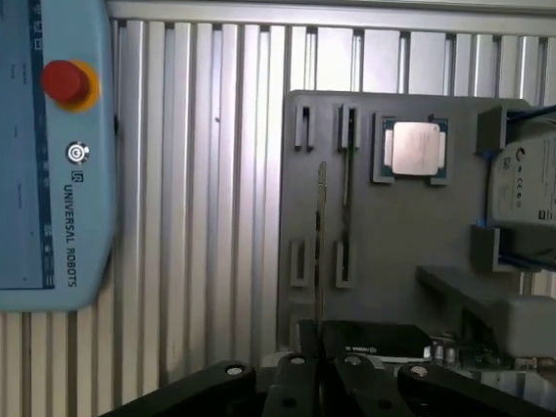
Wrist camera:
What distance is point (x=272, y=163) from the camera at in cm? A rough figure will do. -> 33
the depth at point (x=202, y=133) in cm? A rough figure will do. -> 33
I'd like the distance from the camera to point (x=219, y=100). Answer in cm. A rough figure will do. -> 33
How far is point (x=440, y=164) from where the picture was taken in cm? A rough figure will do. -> 31
